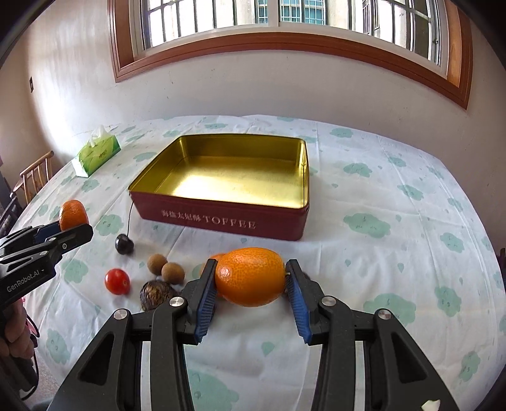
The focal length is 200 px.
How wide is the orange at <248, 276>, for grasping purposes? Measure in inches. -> 1.5 in
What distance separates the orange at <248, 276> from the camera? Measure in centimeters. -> 9.3 cm
